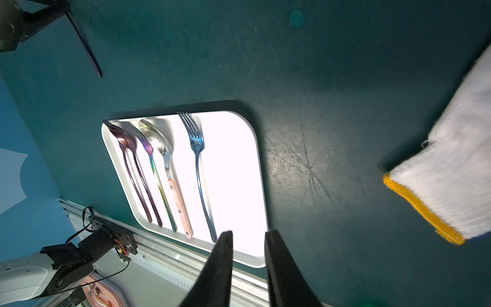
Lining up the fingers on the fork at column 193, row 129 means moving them 7.3 cm left and 0.8 cm up.
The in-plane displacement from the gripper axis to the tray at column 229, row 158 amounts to 2.6 cm left and 2.1 cm down.
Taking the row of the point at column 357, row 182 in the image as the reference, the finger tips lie below it.
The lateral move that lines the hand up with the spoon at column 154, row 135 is 13.9 cm left.
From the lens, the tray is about 22.2 cm away.
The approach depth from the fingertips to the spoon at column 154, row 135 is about 17.1 cm.
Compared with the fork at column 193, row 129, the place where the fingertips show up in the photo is lower.
